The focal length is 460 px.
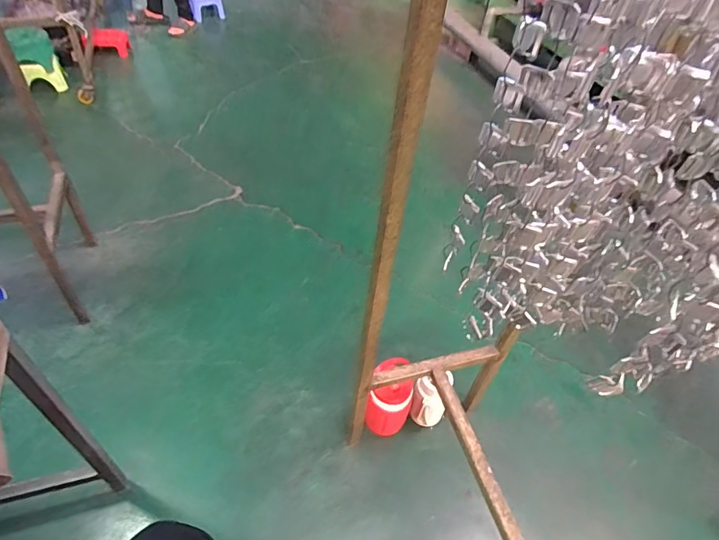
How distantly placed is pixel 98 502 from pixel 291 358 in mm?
625

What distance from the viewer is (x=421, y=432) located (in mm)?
1326

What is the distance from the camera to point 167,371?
1350 millimetres

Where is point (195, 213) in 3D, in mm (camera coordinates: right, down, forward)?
(-662, -226, 1835)

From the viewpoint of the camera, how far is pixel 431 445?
1.30 metres

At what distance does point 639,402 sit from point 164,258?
1.68 m

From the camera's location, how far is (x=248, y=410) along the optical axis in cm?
132.3

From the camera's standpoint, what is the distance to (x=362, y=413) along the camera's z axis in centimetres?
115.2

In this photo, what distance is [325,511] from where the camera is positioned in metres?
1.17

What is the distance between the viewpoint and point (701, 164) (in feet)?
1.51

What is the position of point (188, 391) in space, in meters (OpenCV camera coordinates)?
(-0.500, 0.354, 1.326)

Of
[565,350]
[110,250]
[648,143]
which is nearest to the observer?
[648,143]

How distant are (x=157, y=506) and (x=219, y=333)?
0.54 metres

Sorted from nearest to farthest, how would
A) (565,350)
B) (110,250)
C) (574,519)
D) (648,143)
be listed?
1. (648,143)
2. (574,519)
3. (565,350)
4. (110,250)

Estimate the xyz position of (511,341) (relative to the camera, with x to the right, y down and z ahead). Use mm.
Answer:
(370, 174, 1117)

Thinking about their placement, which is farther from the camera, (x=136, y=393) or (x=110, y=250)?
(x=110, y=250)

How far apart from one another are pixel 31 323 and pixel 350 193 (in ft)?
4.28

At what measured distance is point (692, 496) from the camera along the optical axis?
4.275ft

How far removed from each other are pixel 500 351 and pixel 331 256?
2.816 ft

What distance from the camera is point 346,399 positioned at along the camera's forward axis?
137.6cm

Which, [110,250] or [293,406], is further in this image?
[110,250]

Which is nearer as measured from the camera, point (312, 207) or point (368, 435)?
point (368, 435)

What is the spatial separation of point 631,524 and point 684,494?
20.2 centimetres
